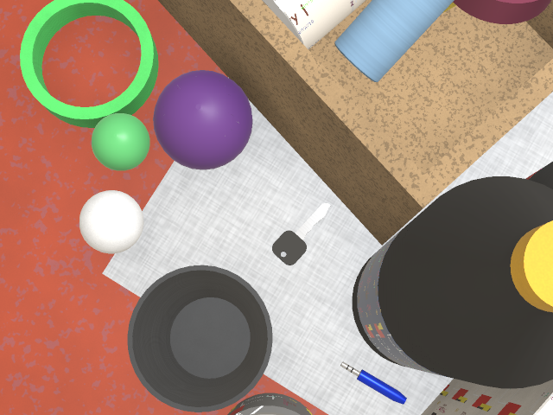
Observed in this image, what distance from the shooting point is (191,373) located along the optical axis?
565 mm

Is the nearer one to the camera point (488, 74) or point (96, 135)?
point (96, 135)

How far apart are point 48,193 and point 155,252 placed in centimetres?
8.7

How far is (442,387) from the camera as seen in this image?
56.7 cm

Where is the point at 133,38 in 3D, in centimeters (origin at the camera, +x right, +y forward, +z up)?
(-10.4, 60.7, 12.3)

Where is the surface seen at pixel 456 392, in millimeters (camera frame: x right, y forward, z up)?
(113, 525, -117)

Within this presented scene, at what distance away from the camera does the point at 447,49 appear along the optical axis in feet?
1.97

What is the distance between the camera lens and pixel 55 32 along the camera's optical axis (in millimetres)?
607

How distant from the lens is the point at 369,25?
17.54 inches

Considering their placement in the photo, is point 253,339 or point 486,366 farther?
point 253,339

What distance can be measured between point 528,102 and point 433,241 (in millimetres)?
129

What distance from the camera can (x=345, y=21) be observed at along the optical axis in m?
0.60

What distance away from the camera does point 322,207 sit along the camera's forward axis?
1.914 feet

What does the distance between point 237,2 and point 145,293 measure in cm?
18.2

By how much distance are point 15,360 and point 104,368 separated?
0.06 metres

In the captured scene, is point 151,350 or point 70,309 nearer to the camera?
point 151,350

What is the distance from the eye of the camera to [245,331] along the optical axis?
56.9 cm

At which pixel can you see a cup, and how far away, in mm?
(200, 338), 568 mm
